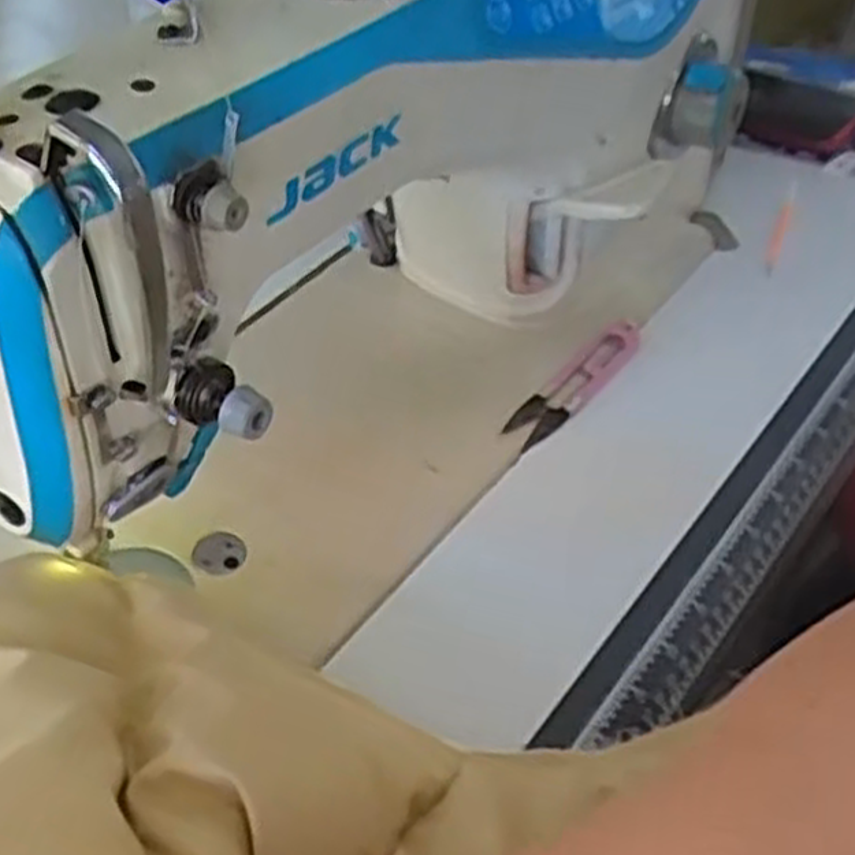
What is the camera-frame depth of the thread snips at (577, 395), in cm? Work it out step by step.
Edges: (504, 434), (635, 325)
Actual size across the view ~ 8.7 cm
Size in the image = sqrt((635 - 504)**2 + (434 - 325)**2) = 170 px
Focal length ~ 1090 px
Depth = focal length * actual size / size in the image = 1090 * 8.7 / 170 = 55.8 cm
